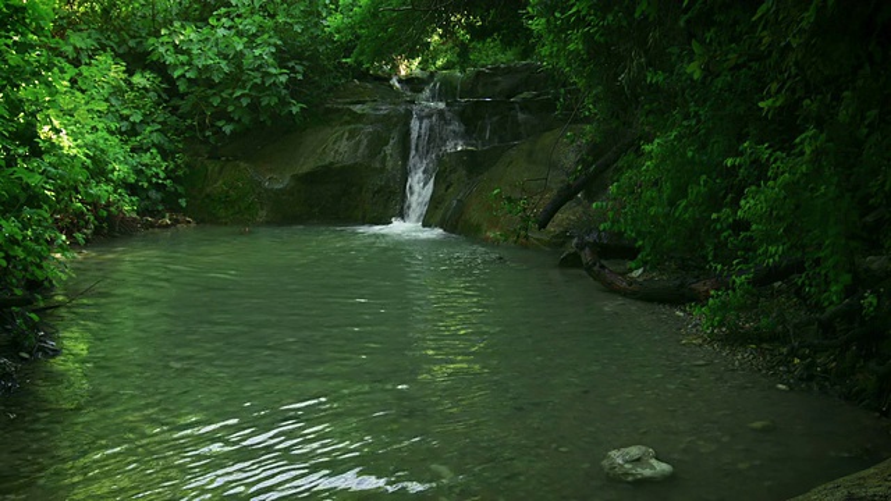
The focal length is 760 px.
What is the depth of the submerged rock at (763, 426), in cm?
477.0
